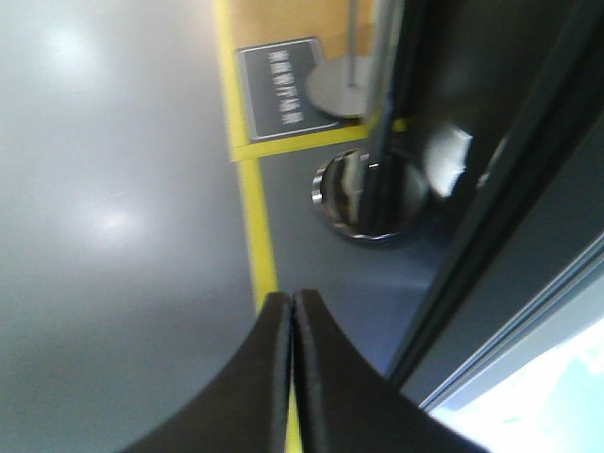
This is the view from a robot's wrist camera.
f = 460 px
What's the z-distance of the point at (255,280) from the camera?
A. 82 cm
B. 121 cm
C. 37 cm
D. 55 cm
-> B. 121 cm
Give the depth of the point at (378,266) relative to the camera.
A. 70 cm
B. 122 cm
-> B. 122 cm
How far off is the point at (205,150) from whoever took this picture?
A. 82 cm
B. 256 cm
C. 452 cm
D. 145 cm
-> D. 145 cm
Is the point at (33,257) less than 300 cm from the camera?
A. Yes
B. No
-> A. Yes
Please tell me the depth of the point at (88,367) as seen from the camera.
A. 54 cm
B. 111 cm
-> B. 111 cm
